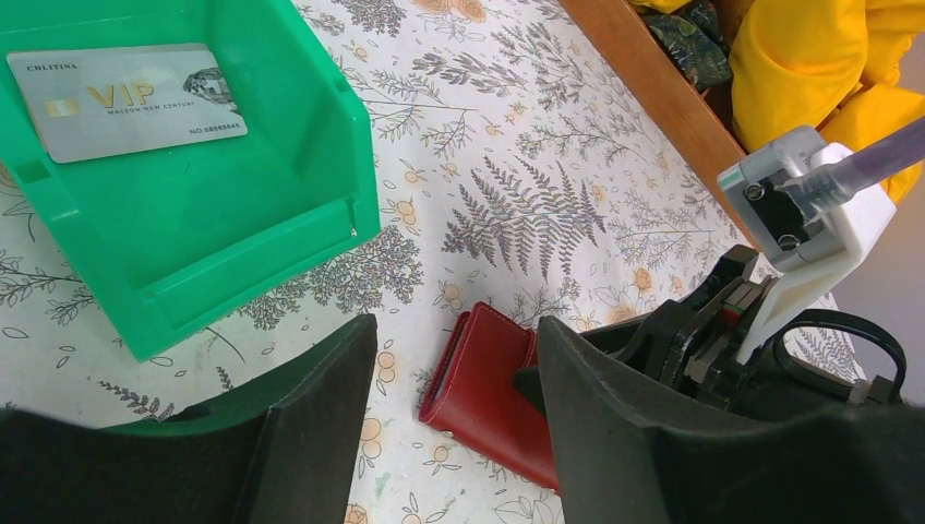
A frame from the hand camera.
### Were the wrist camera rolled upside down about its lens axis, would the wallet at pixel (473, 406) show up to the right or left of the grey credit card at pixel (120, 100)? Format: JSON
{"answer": "left"}

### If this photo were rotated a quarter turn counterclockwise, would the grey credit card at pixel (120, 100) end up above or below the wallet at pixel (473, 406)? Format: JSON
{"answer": "below"}

